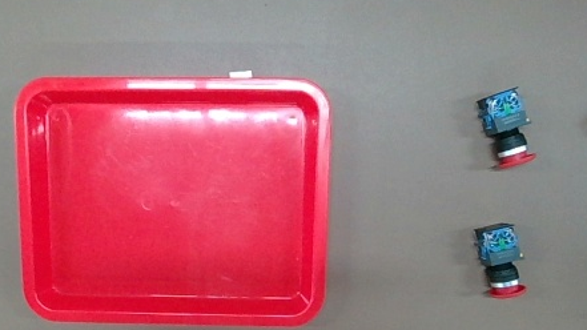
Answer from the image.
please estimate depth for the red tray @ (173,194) 577 millimeters
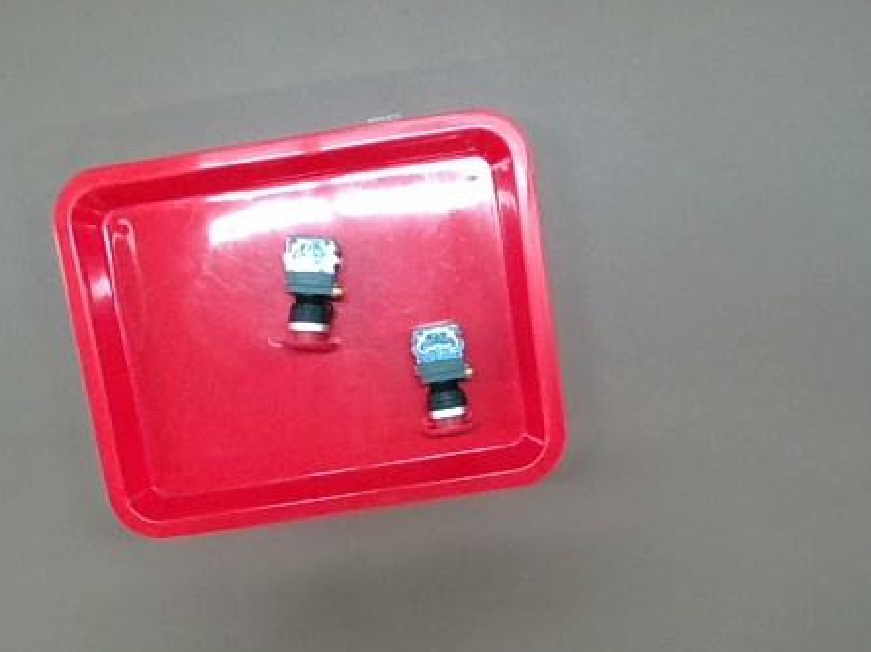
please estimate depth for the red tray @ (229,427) 568 millimeters
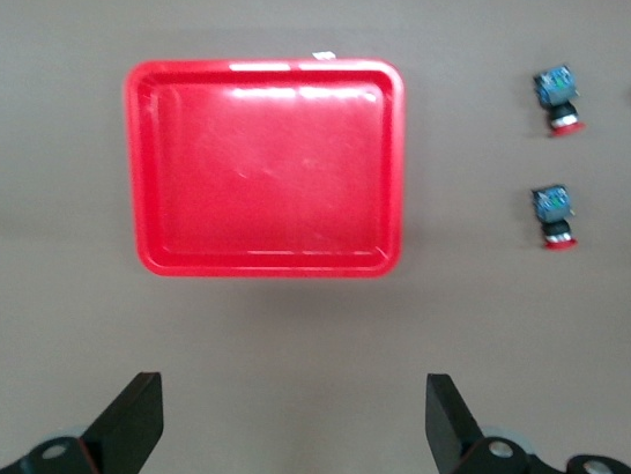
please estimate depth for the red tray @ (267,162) 568 millimeters
